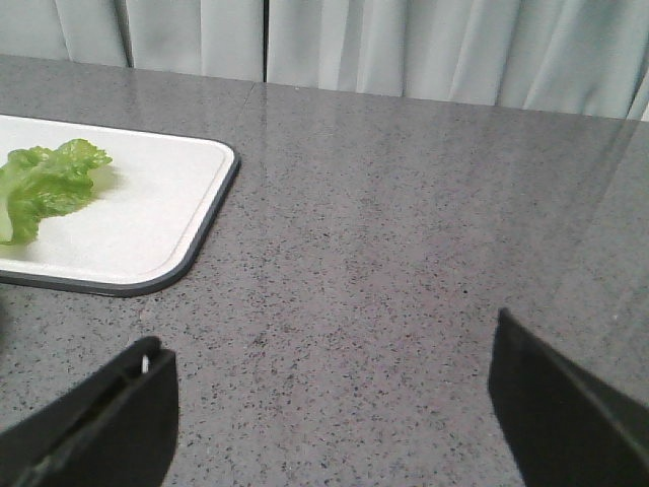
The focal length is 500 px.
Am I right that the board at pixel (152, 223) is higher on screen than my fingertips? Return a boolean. True.
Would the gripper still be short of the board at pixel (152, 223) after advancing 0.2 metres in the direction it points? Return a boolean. True
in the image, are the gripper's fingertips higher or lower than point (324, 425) Higher.
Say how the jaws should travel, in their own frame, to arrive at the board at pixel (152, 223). Left by 14.7 centimetres; down by 7.0 centimetres; forward by 29.6 centimetres.
